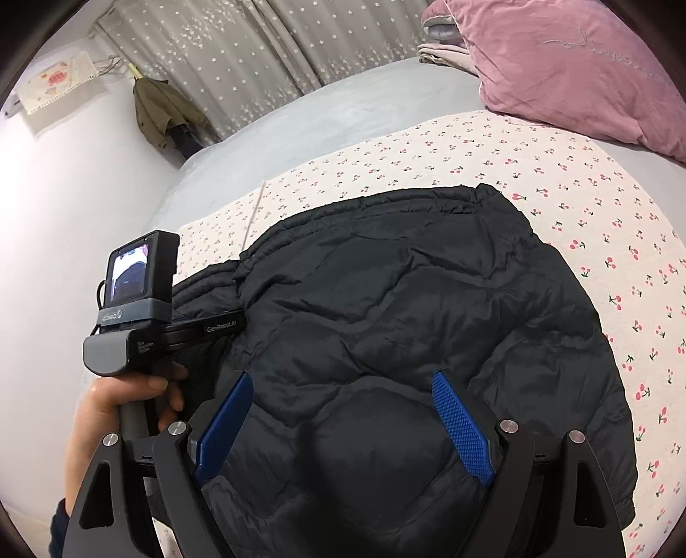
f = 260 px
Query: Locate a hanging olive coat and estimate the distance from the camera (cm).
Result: (161, 112), 125.5 cm
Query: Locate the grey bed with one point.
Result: (322, 120)
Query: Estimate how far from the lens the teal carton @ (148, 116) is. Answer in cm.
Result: no teal carton in this image
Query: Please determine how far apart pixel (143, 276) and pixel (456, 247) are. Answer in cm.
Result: 23.1
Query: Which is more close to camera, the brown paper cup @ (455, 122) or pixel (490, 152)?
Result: not in frame
